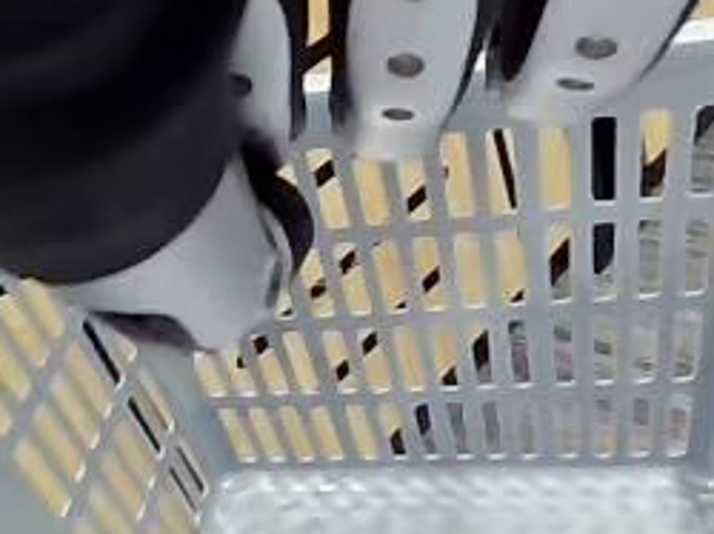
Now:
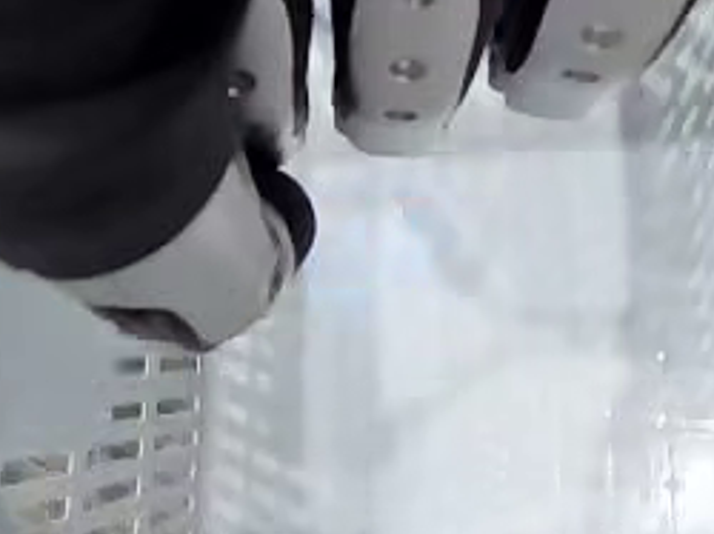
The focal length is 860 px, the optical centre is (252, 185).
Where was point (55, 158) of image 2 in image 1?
on the gripper
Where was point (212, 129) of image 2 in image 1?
on the gripper
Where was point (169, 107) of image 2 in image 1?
on the gripper
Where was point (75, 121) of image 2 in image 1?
on the gripper
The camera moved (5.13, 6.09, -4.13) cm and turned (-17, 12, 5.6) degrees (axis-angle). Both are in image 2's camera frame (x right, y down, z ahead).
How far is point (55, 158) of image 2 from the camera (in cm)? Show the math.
Match in image 1: it moves with the camera, so can't triangulate
Depth: about 6.1 cm
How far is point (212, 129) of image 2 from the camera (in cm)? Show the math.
Match in image 1: it moves with the camera, so can't triangulate
Depth: about 7.4 cm
